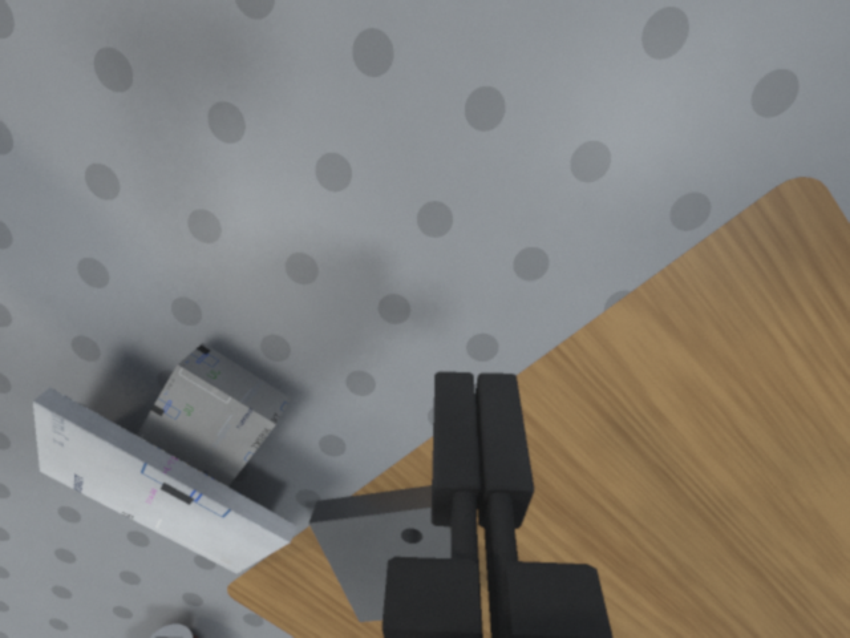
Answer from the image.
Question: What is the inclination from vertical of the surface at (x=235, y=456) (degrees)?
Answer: 90 deg

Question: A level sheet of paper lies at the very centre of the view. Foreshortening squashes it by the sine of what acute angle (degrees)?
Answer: 65 deg

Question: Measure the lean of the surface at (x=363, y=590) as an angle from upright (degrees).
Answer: 90 deg

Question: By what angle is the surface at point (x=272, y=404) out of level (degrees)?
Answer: 90 deg

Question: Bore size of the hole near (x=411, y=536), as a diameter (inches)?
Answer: 0.5 in

